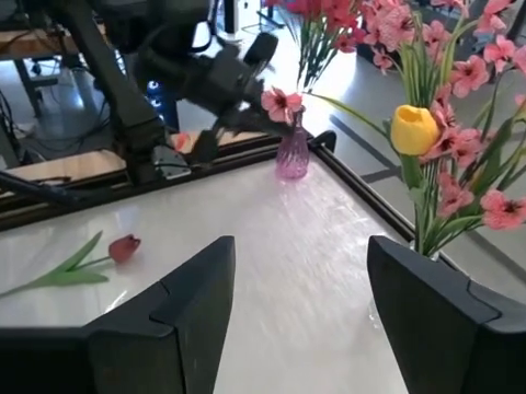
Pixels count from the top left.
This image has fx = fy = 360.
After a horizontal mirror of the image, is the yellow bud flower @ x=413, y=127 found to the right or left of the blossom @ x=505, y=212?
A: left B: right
B: right

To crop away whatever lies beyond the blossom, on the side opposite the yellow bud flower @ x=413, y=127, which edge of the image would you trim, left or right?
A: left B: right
B: right

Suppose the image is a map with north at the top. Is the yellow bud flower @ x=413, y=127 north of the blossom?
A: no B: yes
B: yes

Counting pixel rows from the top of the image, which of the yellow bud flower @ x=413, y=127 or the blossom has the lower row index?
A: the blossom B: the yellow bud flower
B: the yellow bud flower

